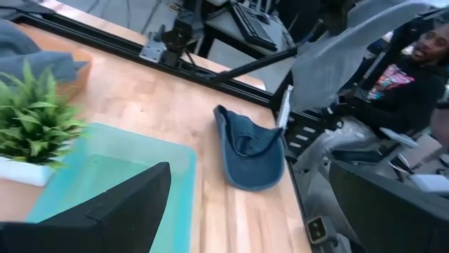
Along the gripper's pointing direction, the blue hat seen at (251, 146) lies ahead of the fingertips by 409mm.
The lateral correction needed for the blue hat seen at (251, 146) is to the right.
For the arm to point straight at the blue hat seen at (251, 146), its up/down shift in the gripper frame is 174mm down.
